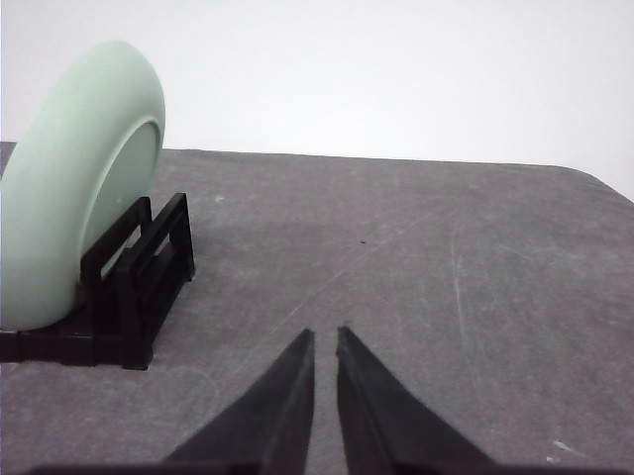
In camera coordinates, the pale green plate at column 75, row 188 has a depth of 22.8 centimetres.
The point at column 382, row 93 sits 67.3 centimetres from the camera.
The 3D distance between the point at column 339, row 211 and the rack at column 139, row 281 comes to 28.5 centimetres.
From where the picture was taken, the point at column 516, row 268 is about 42.8 centimetres away.
